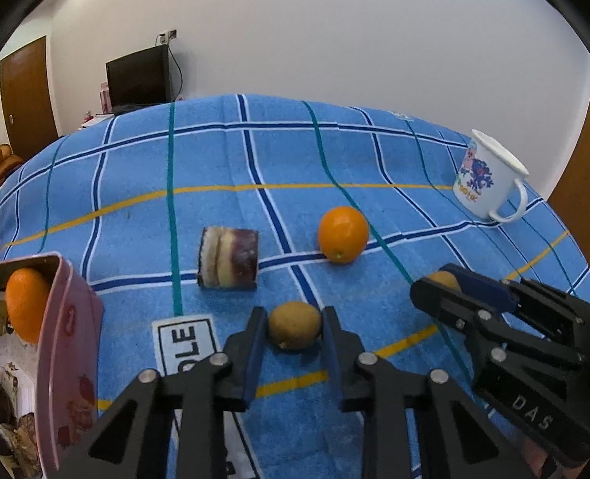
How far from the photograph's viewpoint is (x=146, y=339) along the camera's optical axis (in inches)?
4.15

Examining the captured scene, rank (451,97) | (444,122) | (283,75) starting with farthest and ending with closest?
1. (283,75)
2. (444,122)
3. (451,97)

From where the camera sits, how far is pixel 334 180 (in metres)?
0.24

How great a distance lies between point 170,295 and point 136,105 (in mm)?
1889

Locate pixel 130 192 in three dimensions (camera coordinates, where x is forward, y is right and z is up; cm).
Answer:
(17.0, -14.3, 4.4)

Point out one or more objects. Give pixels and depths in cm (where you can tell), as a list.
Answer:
- layered cake slice (229, 258): 11.9 cm
- pink tin (72, 330)
- brown kiwi (295, 325): 10.6 cm
- orange (342, 234): 15.0 cm

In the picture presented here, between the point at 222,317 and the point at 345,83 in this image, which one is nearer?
the point at 222,317

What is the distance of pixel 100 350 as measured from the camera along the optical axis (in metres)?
0.09

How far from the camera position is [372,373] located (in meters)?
0.07

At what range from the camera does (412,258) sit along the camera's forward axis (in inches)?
6.90

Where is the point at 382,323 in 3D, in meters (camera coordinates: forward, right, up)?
(0.133, 0.054, -0.051)

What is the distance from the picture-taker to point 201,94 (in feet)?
4.08

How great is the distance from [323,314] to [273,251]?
6.4 cm

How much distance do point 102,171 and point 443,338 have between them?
0.32 meters

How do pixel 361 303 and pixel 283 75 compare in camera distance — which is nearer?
pixel 361 303

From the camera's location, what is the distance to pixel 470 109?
79.2cm

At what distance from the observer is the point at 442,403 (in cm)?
4.8

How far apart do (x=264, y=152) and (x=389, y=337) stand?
196 mm
